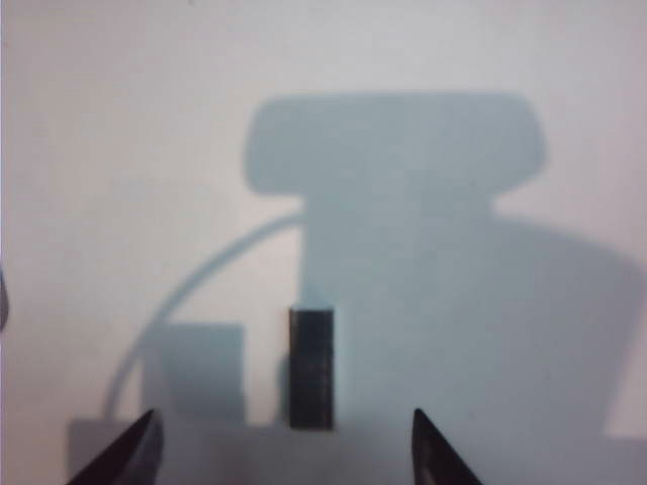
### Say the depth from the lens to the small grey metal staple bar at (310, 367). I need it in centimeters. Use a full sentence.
The small grey metal staple bar at (310, 367) has a depth from the camera of 13.1cm.

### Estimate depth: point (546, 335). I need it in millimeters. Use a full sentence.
The estimated depth of point (546, 335) from the camera is 132mm.

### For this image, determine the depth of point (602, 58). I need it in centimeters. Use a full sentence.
The z-distance from the camera to point (602, 58) is 12.7cm.

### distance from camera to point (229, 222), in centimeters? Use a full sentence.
Measured from the camera, point (229, 222) is 13.6cm away.

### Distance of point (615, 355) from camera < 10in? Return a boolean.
True

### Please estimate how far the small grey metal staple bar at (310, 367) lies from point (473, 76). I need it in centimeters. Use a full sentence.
From the small grey metal staple bar at (310, 367) to point (473, 76) it is 9.4cm.

